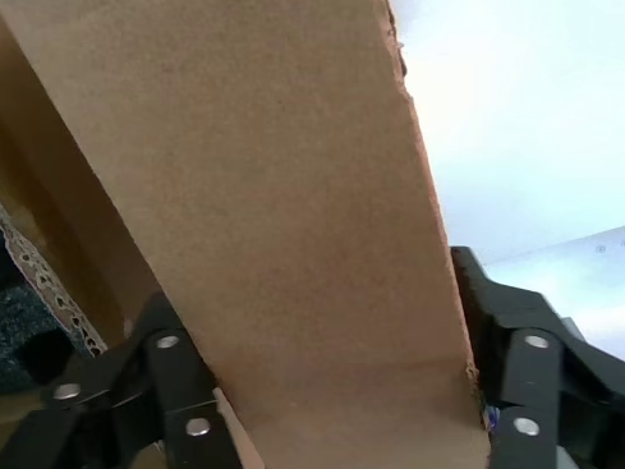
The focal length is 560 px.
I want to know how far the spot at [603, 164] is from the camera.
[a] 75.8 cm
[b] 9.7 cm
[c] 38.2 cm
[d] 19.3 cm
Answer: c
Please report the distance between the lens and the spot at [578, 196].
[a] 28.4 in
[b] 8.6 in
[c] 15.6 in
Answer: c
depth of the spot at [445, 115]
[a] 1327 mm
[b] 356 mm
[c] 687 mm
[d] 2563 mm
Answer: b
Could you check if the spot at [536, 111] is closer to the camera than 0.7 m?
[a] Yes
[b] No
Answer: a
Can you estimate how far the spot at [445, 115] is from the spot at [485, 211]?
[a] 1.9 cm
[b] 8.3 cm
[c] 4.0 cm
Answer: b
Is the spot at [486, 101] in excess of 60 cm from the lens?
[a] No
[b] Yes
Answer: a
